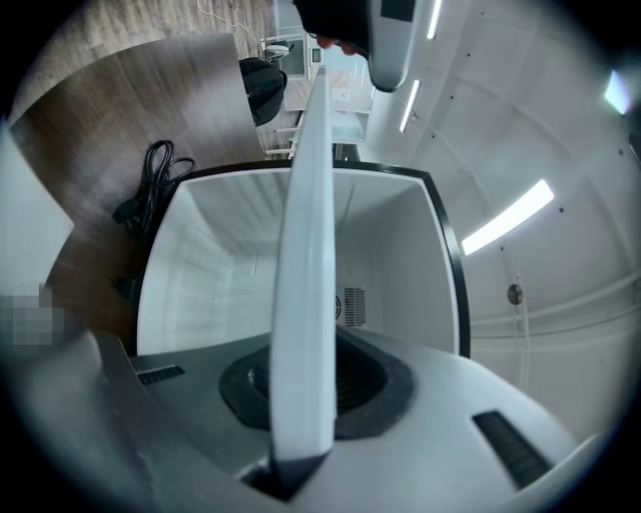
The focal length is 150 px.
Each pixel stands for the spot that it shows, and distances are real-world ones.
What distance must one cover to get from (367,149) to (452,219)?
9.606ft

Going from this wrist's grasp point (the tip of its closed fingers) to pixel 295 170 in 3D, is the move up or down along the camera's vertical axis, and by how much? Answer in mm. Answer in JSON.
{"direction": "up", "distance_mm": 106}

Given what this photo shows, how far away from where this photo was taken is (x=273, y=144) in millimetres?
2539

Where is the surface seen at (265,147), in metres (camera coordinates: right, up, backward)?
(-1.001, 1.901, -2.266)

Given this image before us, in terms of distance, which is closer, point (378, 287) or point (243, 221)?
point (243, 221)

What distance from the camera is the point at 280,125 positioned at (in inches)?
102.78

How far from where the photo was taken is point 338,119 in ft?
11.144

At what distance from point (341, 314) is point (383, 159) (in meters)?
4.637

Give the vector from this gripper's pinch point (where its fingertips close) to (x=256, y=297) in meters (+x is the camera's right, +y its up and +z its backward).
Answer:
(-0.125, -0.032, -0.179)

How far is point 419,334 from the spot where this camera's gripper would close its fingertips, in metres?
0.209

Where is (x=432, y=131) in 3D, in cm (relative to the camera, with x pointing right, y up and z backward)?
(248.2, 278.8, -239.7)

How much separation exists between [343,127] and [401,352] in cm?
505.7

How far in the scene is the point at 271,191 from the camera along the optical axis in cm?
20.2

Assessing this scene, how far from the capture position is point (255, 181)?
18.3 cm

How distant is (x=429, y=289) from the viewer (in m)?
0.205

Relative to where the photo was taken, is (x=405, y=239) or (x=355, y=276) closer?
(x=405, y=239)

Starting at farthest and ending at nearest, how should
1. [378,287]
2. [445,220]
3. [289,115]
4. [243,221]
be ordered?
1. [289,115]
2. [378,287]
3. [243,221]
4. [445,220]

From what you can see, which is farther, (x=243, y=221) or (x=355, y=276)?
(x=355, y=276)

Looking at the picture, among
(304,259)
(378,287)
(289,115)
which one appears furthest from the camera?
(289,115)

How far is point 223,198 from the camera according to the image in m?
0.200

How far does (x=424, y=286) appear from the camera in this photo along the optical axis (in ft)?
0.710

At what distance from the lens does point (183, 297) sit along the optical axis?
187mm

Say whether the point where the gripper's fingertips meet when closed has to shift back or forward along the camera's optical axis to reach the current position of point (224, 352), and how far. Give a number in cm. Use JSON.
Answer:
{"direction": "back", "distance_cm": 4.4}

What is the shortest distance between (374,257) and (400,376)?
14.22 inches

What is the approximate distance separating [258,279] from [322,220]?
0.263m

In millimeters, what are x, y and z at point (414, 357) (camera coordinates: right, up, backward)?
(44, -49, -57)

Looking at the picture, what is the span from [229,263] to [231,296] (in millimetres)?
71
